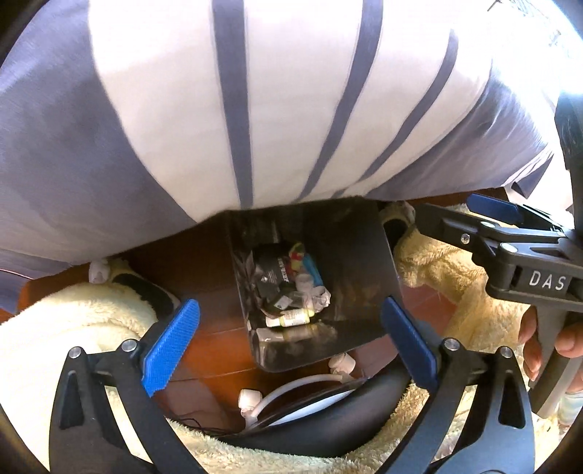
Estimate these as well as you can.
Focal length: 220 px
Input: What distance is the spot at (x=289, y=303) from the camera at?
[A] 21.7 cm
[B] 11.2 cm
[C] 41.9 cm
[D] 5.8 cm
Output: C
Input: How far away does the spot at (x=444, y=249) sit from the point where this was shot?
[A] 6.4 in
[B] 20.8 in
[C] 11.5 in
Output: C
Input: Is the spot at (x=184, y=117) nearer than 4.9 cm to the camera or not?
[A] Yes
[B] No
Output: B
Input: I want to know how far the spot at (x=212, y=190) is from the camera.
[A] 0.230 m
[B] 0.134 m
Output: B
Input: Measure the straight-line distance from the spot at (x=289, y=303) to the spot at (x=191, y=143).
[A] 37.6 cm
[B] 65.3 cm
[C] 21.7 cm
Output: A
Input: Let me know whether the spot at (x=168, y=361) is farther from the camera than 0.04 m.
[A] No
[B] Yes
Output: B
